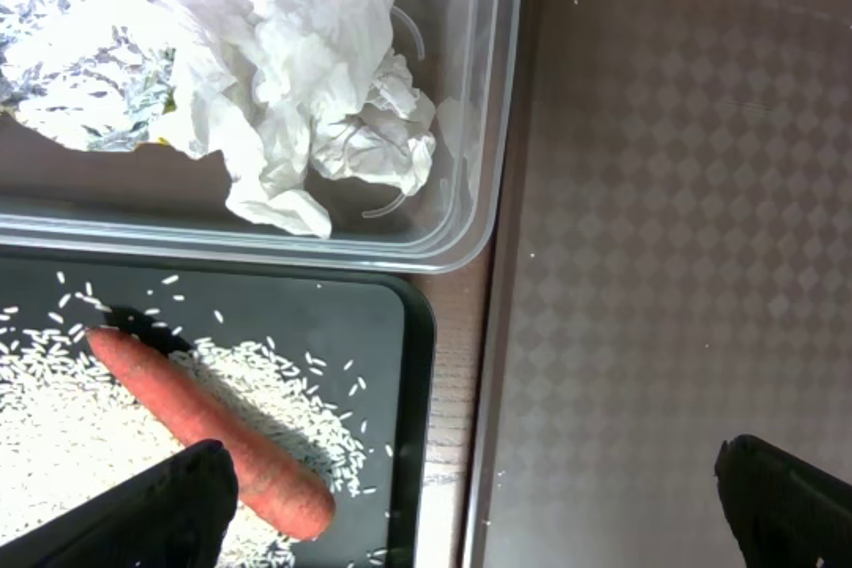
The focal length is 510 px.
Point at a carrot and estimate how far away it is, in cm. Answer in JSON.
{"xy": [284, 491], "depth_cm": 22.5}
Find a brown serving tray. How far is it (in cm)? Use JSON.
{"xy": [737, 234], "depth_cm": 28.7}
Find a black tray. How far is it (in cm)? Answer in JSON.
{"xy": [347, 316], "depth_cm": 24.8}
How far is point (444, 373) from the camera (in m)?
0.26
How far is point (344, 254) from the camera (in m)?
0.16
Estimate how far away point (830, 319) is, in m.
0.31
